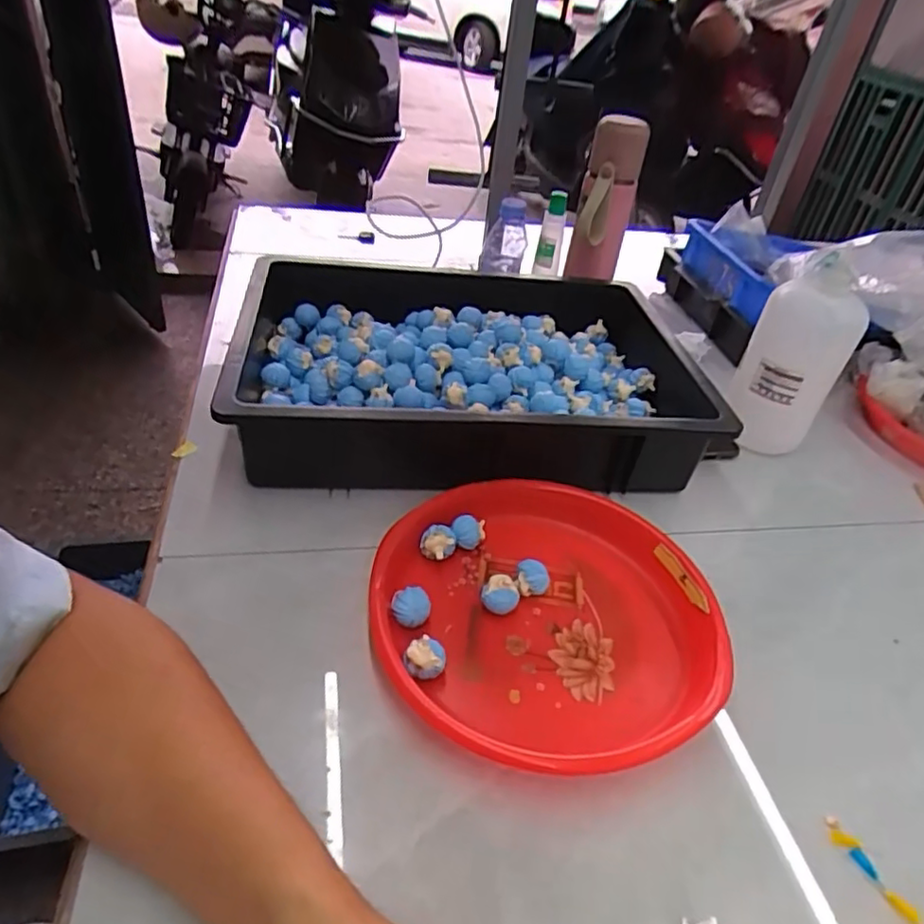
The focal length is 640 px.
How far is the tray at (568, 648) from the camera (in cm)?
48.0
